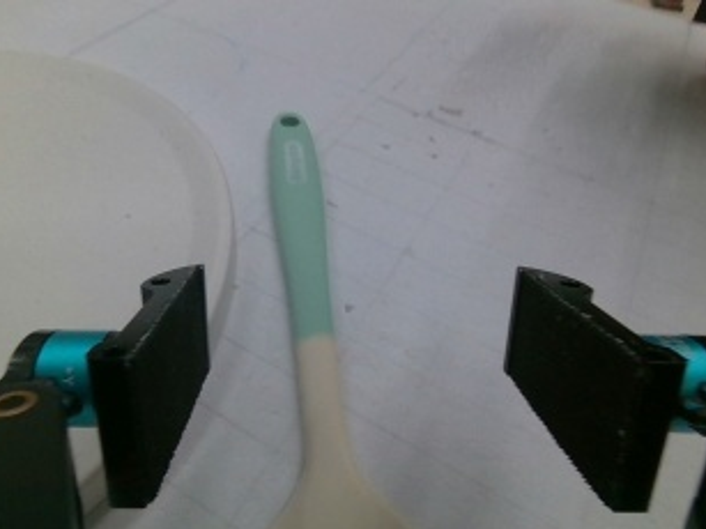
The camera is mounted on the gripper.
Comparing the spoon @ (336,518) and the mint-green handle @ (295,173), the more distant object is the mint-green handle.
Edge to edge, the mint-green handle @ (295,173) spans 1.6cm.
